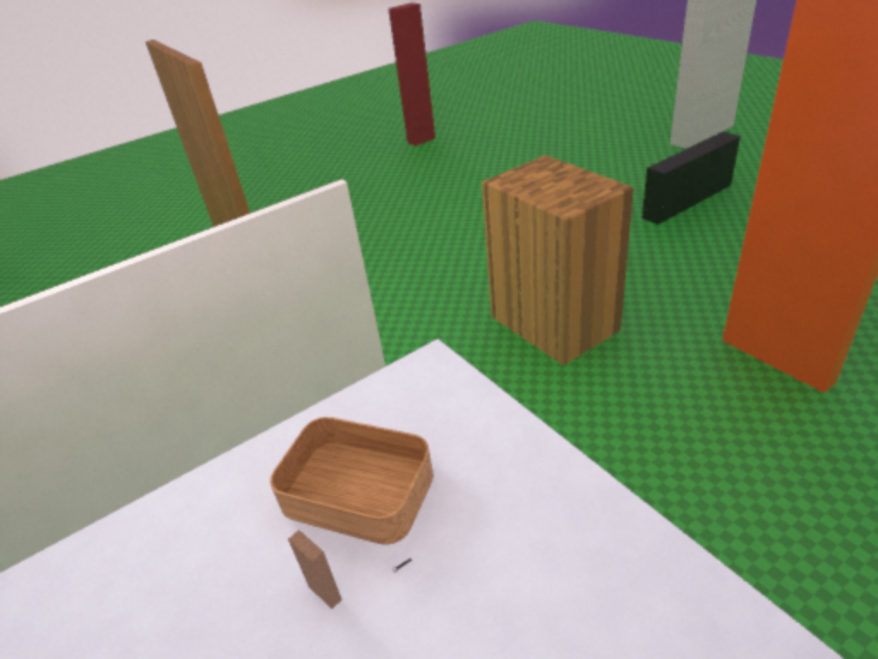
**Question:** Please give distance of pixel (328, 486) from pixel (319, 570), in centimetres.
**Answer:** 21.3

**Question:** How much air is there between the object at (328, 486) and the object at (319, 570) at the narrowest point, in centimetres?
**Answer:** 7.0

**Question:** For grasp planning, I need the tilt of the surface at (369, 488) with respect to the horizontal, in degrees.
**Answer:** 0

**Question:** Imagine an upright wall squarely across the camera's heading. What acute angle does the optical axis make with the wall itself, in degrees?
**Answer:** 53

